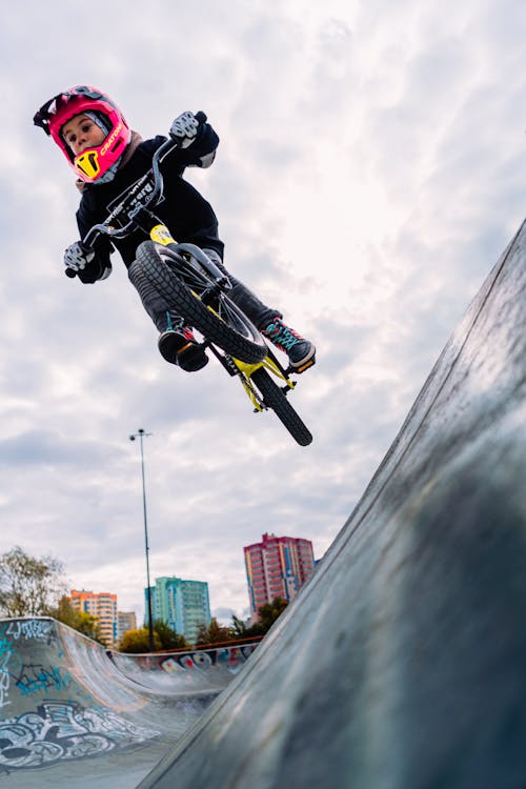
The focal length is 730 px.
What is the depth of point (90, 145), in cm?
204.6
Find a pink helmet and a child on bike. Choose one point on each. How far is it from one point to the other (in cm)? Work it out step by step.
Pink helmet: pixel (79, 105), depth ≈ 201.5 cm
Child on bike: pixel (177, 209), depth ≈ 220.6 cm
Difference across the image ≈ 34.6 cm
Depth difference = 220.6 − 201.5 = 19.1 cm
Total distance = √(difference across the image² + depth difference²) = √(34.6² + 19.1²) = 39.5 cm
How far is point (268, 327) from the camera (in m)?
2.18
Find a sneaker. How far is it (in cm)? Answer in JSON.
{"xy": [291, 345], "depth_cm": 214.1}
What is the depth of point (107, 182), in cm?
213.0
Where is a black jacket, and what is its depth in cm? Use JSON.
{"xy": [169, 211], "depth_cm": 220.3}
